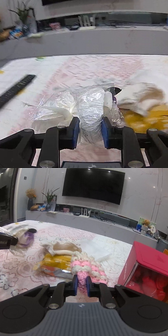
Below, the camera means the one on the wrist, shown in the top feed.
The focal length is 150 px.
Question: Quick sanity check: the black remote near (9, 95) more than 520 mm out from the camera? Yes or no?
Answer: No.

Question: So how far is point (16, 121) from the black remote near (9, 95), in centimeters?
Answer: 11.3 cm.

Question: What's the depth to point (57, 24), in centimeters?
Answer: 191.6 cm.

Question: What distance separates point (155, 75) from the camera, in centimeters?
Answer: 40.7 cm.

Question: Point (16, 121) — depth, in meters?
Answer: 0.310 m.

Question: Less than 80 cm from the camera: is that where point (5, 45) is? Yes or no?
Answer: No.

